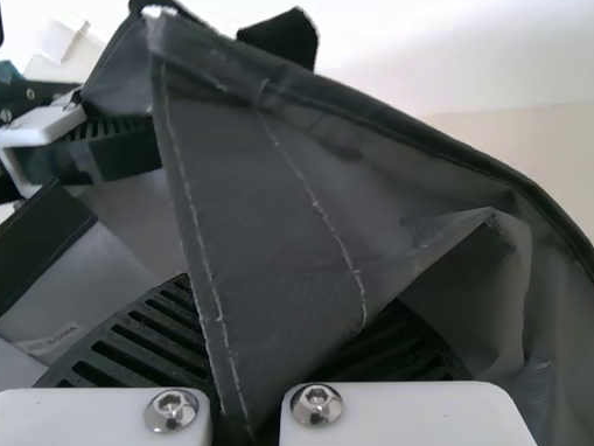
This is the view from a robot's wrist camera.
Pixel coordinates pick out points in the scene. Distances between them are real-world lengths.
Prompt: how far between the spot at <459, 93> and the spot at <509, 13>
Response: about 143 mm

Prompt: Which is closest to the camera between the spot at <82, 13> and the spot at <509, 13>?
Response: the spot at <509, 13>

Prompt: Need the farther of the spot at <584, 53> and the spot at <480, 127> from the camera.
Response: the spot at <480, 127>

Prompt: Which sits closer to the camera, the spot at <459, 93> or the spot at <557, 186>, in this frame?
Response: the spot at <557, 186>

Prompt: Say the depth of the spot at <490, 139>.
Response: about 514 mm

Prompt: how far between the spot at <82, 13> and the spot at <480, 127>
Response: about 603 mm

